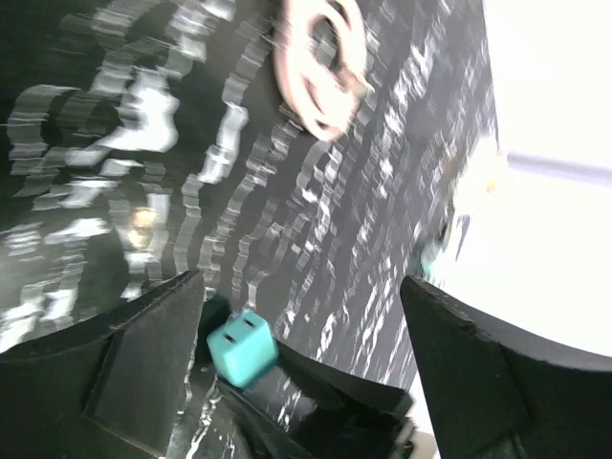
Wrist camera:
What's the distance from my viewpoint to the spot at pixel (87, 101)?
0.164 m
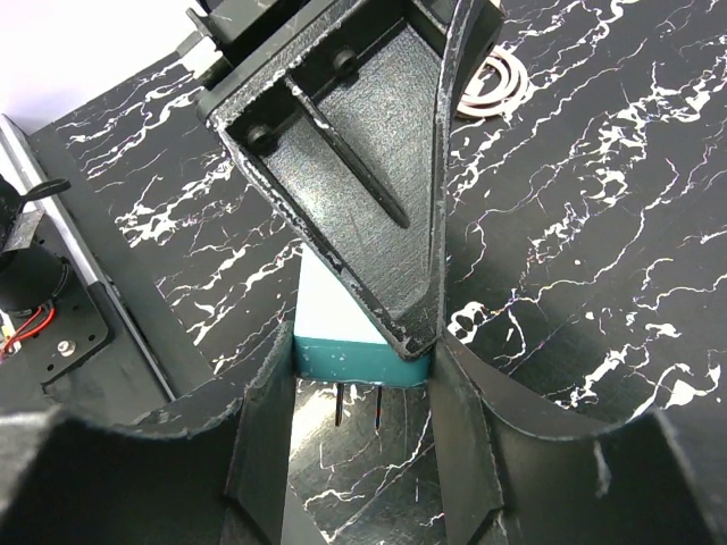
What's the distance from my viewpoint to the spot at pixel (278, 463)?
0.111 m
